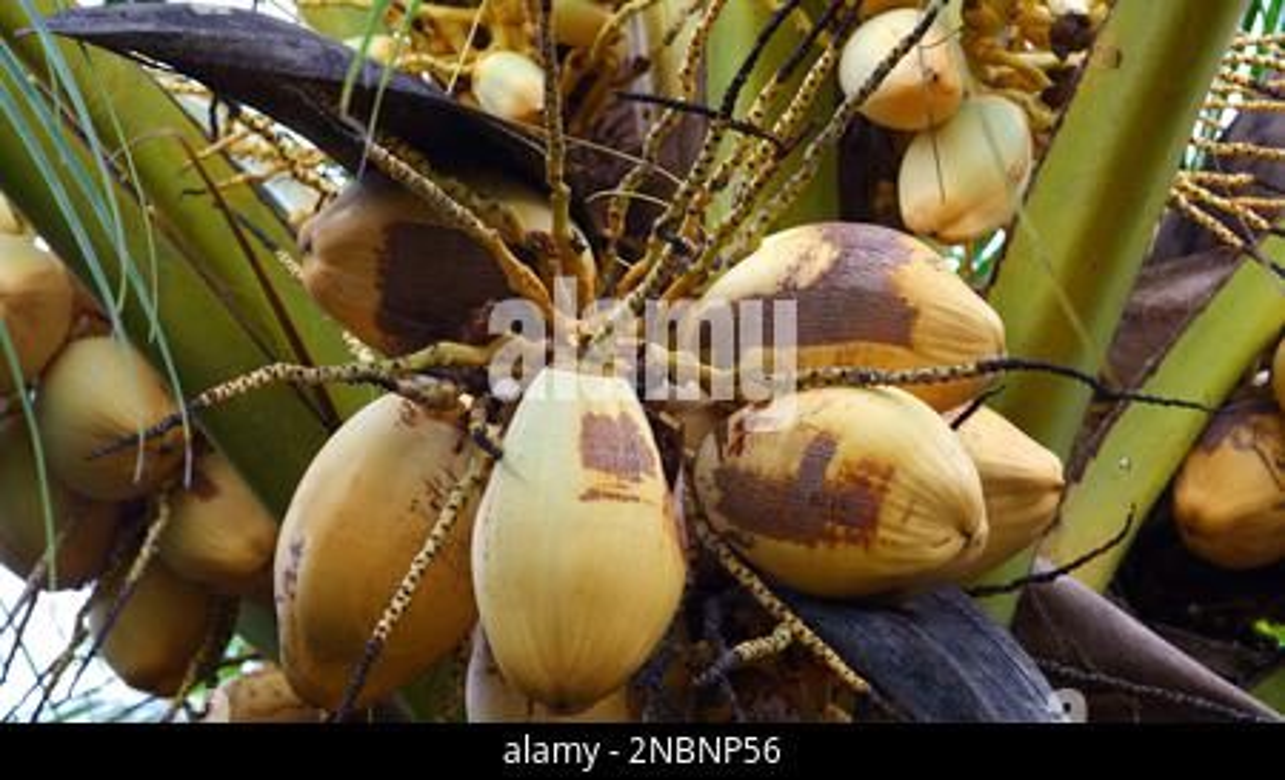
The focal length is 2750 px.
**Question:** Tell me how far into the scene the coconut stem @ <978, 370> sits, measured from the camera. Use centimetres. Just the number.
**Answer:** 185.9

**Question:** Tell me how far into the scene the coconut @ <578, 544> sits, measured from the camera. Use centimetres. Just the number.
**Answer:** 174.1

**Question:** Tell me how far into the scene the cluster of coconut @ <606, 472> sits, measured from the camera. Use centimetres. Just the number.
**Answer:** 177.9

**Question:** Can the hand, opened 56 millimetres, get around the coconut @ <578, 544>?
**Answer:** no

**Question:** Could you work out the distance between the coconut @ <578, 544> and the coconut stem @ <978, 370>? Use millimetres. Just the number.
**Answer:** 313

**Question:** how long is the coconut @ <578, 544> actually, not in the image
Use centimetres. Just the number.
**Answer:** 21.5

